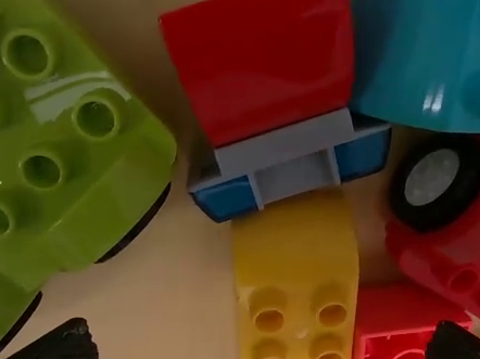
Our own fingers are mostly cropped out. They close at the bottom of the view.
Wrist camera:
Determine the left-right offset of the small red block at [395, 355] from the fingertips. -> For the small red block at [395, 355]: 3.8 cm to the right.
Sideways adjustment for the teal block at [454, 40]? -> 3.6 cm to the right.
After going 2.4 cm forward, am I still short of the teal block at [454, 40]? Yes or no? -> no
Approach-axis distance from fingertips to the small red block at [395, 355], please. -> The small red block at [395, 355]: 1.6 cm.
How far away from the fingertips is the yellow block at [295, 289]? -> About 1.9 cm from the yellow block at [295, 289].
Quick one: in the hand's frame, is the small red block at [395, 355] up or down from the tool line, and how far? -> For the arm to point straight at the small red block at [395, 355], its up/down shift in the gripper's own frame is 2.1 cm down.
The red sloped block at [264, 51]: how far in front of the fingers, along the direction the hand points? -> Approximately 1.2 cm.
